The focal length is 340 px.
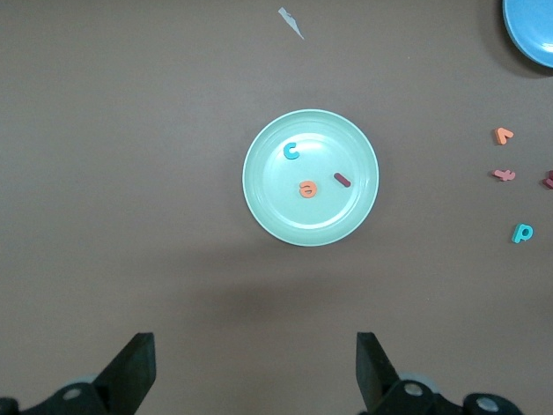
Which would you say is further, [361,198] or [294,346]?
[294,346]

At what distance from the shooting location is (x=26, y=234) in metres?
0.507

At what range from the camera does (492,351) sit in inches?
21.88

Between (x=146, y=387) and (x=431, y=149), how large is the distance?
1.659ft

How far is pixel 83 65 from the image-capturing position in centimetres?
48.8

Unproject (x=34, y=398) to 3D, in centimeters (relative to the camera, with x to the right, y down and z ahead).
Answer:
(-37.9, 30.0, 53.0)

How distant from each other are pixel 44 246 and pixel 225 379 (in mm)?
346

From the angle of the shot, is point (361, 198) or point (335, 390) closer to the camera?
point (361, 198)

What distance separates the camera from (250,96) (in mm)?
502

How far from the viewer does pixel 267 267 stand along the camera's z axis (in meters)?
0.527

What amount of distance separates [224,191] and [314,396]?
1.189ft

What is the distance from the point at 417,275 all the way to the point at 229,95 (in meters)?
0.402

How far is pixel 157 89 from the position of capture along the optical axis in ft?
1.624

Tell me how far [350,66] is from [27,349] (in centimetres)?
65.3

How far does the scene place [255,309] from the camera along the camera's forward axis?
532 mm

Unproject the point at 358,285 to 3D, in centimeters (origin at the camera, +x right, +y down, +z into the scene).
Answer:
(13.0, 12.4, 53.6)

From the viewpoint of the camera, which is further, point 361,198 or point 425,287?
point 425,287

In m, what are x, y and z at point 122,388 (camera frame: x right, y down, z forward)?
(-0.054, 0.063, 0.118)

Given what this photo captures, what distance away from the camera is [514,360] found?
559mm

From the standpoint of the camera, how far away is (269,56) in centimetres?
49.7

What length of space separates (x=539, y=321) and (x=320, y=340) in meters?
0.364
